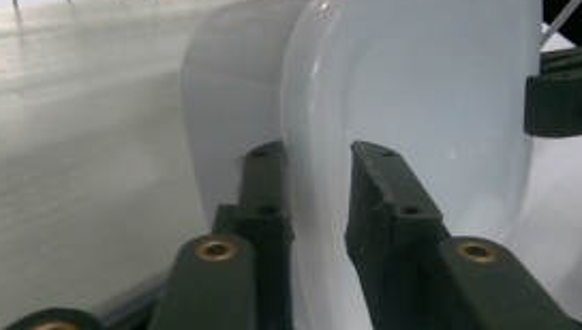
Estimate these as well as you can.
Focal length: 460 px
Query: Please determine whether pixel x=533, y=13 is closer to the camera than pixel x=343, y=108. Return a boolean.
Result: false
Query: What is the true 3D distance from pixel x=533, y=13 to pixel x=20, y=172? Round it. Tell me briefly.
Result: Best guess: 19 cm.
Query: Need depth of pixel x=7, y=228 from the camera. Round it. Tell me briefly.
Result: Looks like 15 cm.
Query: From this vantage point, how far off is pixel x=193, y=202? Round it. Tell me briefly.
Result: About 18 cm from the camera.
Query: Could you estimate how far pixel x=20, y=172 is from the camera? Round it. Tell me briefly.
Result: Roughly 16 cm from the viewpoint.
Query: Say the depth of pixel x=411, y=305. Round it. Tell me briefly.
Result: 8 cm from the camera.
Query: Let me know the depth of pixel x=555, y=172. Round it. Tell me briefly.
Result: Approximately 30 cm.
